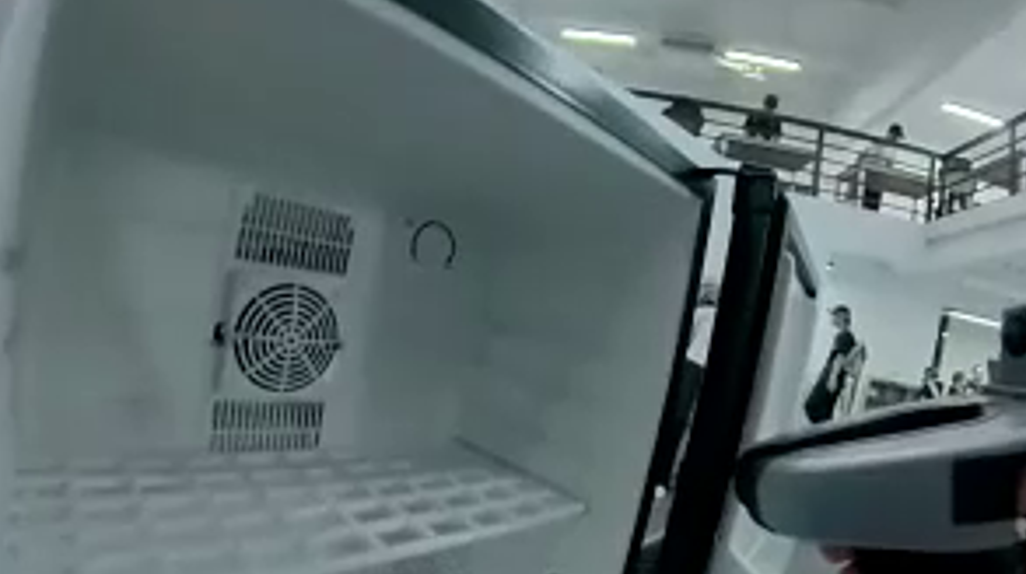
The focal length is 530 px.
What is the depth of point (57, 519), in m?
0.207
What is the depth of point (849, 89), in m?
5.190
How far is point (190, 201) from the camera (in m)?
0.316
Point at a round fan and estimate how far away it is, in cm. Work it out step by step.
Location: (285, 334)
Opposite edges: (247, 377), (324, 300)
Apparent span = sqrt((324 - 247)^2 + (377 - 300)^2) = 109 px
Actual span ≈ 7.9 cm
Distance = focal length * actual span / apparent span = 530 * 7.9 / 109 = 38.4 cm
